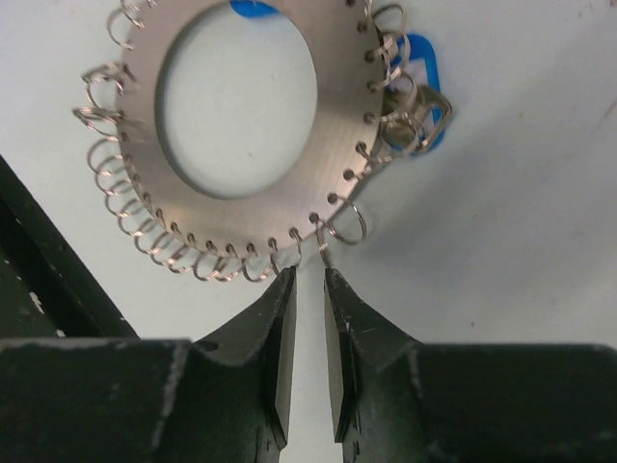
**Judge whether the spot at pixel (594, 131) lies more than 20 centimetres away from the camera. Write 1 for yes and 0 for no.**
0

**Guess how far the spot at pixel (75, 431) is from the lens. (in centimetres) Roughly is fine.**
~3 centimetres

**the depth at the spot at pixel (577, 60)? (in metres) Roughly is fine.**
~0.13 metres

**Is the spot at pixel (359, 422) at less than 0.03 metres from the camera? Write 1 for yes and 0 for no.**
0

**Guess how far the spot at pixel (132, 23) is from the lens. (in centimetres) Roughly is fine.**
~19 centimetres

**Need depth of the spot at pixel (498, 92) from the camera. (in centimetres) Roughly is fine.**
~14 centimetres

